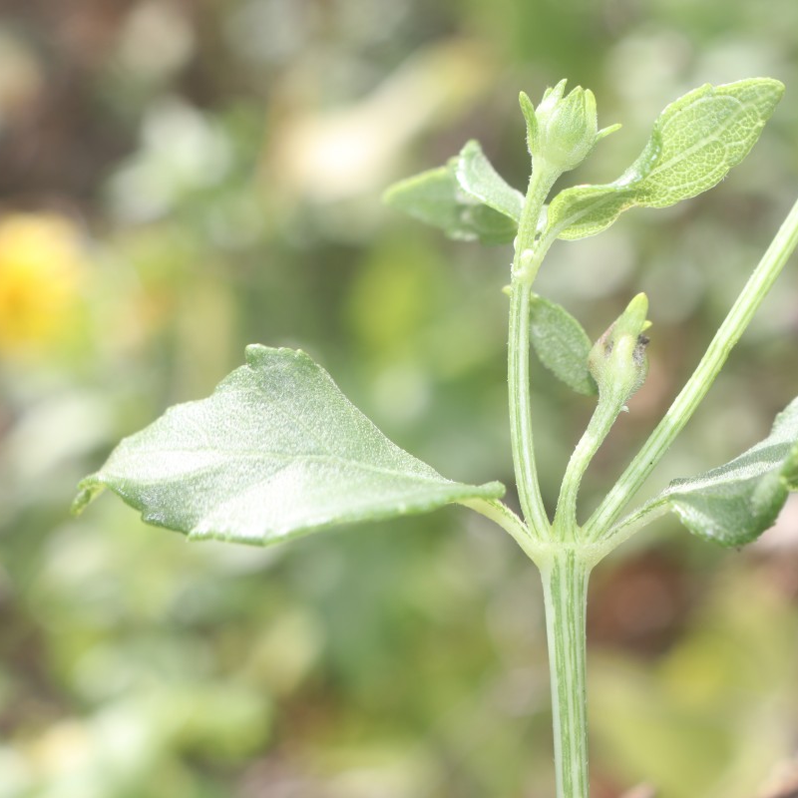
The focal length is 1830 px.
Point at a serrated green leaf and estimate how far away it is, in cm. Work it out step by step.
Position in the image: (269, 461)
Edges: (90, 475), (503, 490)
Apparent size = sqrt((503 - 90)**2 + (490 - 475)**2) = 413 px
Actual size ~ 3.4 cm
Depth = focal length * actual size / apparent size = 1830 * 3.4 / 413 = 15.1 cm
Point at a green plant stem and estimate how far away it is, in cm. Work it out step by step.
Position in the image: (521, 353)
Edges: (528, 526), (536, 167)
Apparent size = sqrt((536 - 528)**2 + (526 - 167)**2) = 359 px
Actual size ~ 3.0 cm
Depth = focal length * actual size / apparent size = 1830 * 3.0 / 359 = 15.3 cm
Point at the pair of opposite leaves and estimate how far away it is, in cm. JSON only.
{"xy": [362, 474], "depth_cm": 14.9}
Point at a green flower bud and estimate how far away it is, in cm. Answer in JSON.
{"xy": [621, 354], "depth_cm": 15.8}
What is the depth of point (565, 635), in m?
0.148
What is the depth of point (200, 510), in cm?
14.8
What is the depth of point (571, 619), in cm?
14.9
